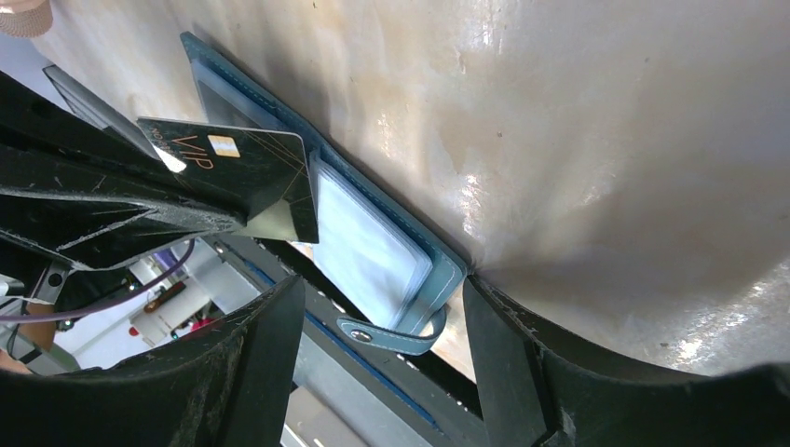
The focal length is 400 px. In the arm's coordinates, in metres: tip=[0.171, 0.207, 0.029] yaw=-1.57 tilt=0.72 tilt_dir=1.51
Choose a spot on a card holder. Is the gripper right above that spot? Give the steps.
Card holder: at (401, 339)
Going straight down, the gripper lands at: (402, 265)
Gap right in the picture ≈ 0.009 m
Gap up in the picture ≈ -0.034 m
Picture right, in the arm's axes = (cos(yaw), sin(yaw)) = (cos(-1.57), sin(-1.57)) = (0.001, -1.000)
Picture up, in the arm's axes = (-sin(yaw), cos(yaw)) = (1.000, 0.001)
Move = gap right × picture right + gap up × picture up = 0.009 × (0.001, -1.000) + (-0.034) × (1.000, 0.001) = (-0.034, -0.009) m
Target = tip + move = (0.171, 0.207) + (-0.034, -0.009) = (0.137, 0.198) m
Distance to move = √((-0.034)² + (-0.009)²) = 0.035 m
Lined up (within 0.02 m)? 0.035 ≥ 0.02, so no
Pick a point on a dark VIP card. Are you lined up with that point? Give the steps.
Dark VIP card: at (239, 165)
Going straight down, the gripper lands at: (402, 265)
Gap right in the picture ≈ -0.061 m
Gap up in the picture ≈ 0.029 m
Picture right, in the arm's axes = (cos(yaw), sin(yaw)) = (cos(-1.57), sin(-1.57)) = (0.001, -1.000)
Picture up, in the arm's axes = (-sin(yaw), cos(yaw)) = (1.000, 0.001)
Move = gap right × picture right + gap up × picture up = -0.061 × (0.001, -1.000) + 0.029 × (1.000, 0.001) = (0.029, 0.061) m
Target = tip + move = (0.171, 0.207) + (0.029, 0.061) = (0.200, 0.268) m
Distance to move = √(0.029² + 0.061²) = 0.068 m
Lined up (within 0.02 m)? 0.068 ≥ 0.02, so no
